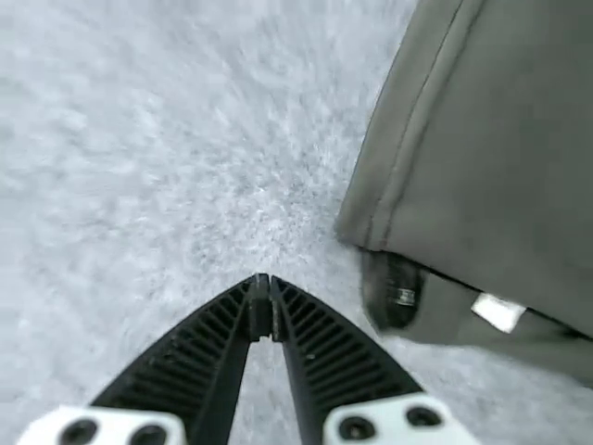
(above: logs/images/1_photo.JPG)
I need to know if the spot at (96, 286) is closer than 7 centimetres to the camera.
No
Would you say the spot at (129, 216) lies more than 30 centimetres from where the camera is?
No
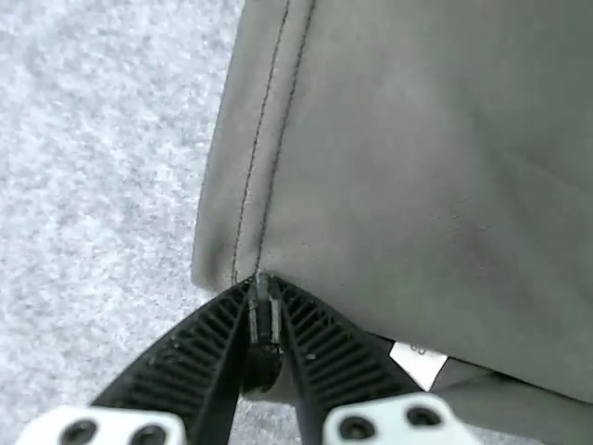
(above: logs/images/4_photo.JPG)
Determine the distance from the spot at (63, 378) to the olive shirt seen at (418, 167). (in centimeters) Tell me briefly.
Around 13.0 centimetres, point to point.
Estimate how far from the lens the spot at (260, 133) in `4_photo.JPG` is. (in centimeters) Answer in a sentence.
It's roughly 11.5 centimetres from the lens.
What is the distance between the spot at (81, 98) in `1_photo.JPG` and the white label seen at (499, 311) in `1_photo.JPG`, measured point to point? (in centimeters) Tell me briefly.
Just about 17.9 centimetres.
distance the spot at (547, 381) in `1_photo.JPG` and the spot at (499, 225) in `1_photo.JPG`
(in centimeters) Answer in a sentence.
It comes to 7.9 centimetres.
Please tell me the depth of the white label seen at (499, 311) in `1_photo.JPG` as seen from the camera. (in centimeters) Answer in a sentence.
It's 17.2 centimetres away.
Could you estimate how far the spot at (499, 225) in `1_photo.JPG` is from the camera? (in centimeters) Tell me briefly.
Roughly 16.1 centimetres.
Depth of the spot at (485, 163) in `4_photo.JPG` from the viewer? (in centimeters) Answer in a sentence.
It's roughly 12.2 centimetres from the lens.
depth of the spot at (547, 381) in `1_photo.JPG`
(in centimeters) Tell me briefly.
18.4 centimetres, roughly.
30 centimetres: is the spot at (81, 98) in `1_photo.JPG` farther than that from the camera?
No
